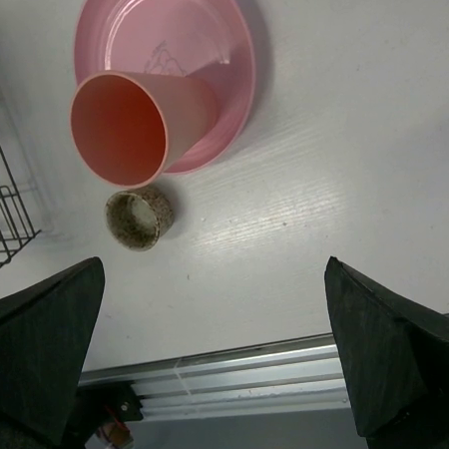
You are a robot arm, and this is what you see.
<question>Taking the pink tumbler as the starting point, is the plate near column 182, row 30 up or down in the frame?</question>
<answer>up</answer>
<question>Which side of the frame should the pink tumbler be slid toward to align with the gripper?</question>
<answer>right</answer>
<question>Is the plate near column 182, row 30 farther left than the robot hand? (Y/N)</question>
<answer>Y</answer>
